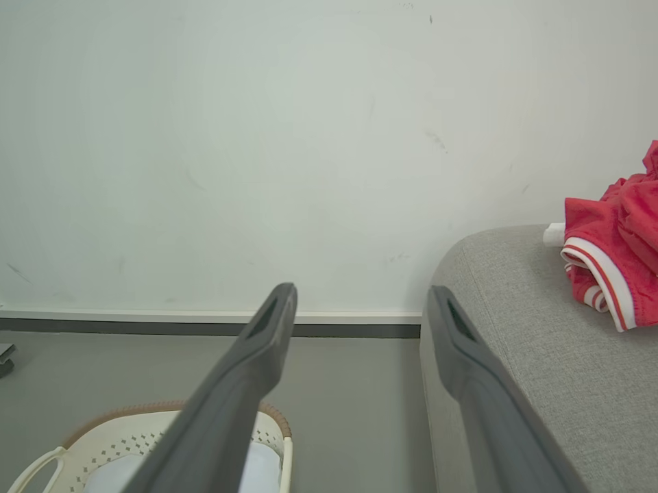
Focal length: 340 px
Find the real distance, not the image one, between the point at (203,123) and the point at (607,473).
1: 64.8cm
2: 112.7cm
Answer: 1
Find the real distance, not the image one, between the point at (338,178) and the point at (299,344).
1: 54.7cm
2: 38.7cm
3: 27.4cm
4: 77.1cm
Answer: 2
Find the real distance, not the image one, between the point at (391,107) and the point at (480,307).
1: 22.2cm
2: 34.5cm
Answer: 2
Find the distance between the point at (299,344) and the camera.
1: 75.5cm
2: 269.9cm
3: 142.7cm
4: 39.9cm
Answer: 1
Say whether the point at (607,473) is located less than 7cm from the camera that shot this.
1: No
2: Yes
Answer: 1
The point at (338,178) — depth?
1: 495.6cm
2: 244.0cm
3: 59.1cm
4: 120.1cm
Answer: 3
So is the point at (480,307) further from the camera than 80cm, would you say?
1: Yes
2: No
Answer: 2
